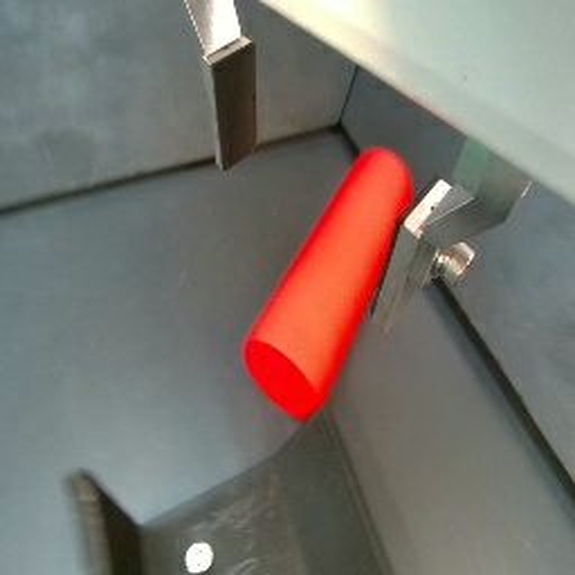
Question: Please determine whether the spot at pixel x=439, y=41 is closer to the camera than the spot at pixel x=70, y=214.
Answer: yes

Question: How far is the spot at pixel x=50, y=329 located from the spot at pixel x=21, y=218?
Answer: about 93 mm

Question: From the camera, how far is the spot at pixel x=549, y=506?
Answer: about 193 mm

